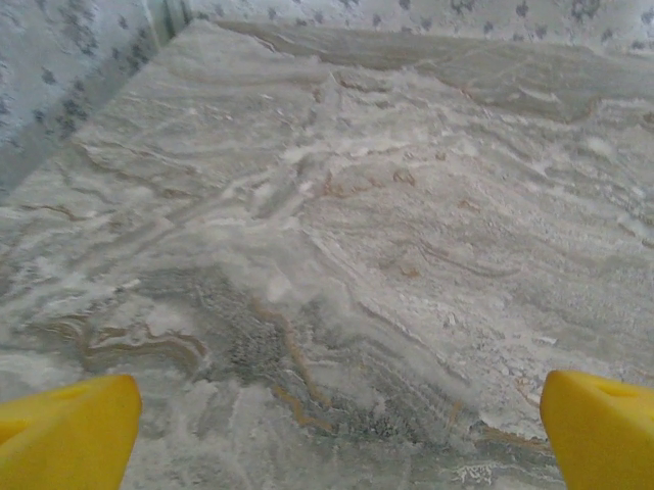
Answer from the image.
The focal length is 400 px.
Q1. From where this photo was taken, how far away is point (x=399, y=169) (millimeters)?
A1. The camera is separated from point (x=399, y=169) by 256 millimeters.

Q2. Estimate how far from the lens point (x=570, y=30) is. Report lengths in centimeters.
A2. Seen from the camera, point (x=570, y=30) lies at a depth of 39.5 centimeters.

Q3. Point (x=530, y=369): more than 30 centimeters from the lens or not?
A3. No

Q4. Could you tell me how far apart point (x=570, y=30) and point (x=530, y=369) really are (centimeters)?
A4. The direct distance between point (x=570, y=30) and point (x=530, y=369) works out to 38.2 centimeters.

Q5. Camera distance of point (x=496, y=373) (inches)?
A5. Point (x=496, y=373) lies at roughly 6.6 inches from the camera.

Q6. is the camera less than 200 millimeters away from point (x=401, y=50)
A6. No

